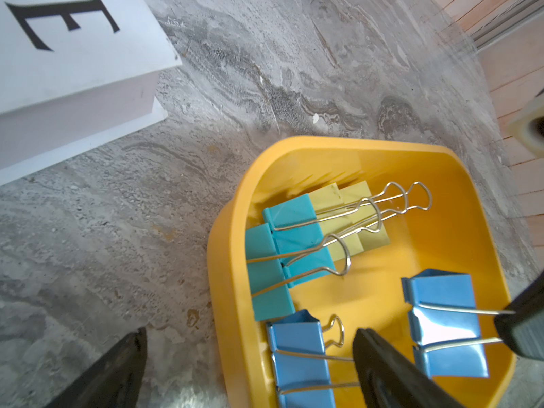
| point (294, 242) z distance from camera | 14.1cm. |
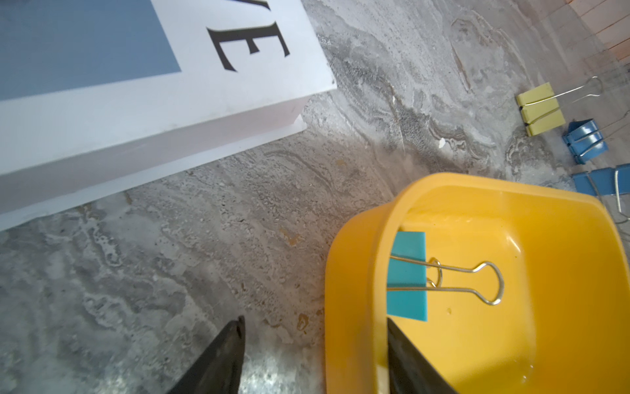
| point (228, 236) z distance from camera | 11.8cm. |
